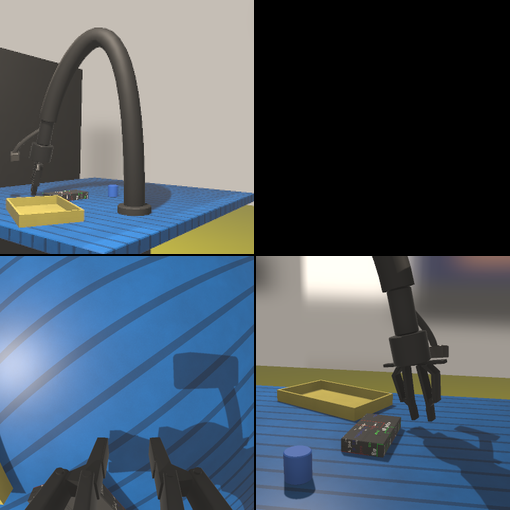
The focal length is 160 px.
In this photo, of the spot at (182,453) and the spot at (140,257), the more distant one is the spot at (182,453).
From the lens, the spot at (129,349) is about 5 in away.
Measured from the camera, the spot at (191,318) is 5 in away.
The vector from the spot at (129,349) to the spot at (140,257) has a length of 4 in.
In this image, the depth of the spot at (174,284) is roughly 5 in.
